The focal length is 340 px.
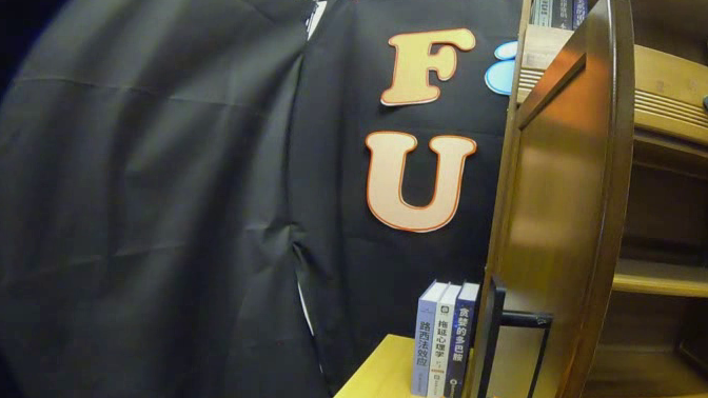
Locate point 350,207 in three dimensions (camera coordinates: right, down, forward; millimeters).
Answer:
(-12, 30, 1012)

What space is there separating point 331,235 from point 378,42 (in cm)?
70.1

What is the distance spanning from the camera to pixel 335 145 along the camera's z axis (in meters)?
1.029

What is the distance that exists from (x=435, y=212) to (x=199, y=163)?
62.9cm

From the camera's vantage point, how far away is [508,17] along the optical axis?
2.721 feet

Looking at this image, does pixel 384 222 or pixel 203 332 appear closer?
pixel 203 332

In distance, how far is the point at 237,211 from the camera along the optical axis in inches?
33.93

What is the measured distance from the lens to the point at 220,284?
2.644ft

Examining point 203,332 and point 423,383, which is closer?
point 423,383

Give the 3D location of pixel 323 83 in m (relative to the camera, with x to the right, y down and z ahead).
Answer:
(-0.121, -0.415, 1.036)

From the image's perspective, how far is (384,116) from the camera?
96.0cm

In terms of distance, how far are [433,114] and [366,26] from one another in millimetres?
463

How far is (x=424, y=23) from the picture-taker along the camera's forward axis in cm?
93.5

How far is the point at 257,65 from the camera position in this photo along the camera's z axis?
2.855 ft

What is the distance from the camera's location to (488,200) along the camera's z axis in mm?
824

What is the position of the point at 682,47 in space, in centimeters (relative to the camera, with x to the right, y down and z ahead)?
(70.5, -46.7, 43.7)

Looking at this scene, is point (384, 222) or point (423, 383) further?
point (384, 222)

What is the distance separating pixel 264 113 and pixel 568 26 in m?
0.781

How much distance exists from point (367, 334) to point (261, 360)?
353 millimetres

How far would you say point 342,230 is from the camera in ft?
3.359

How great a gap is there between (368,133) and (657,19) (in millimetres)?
871
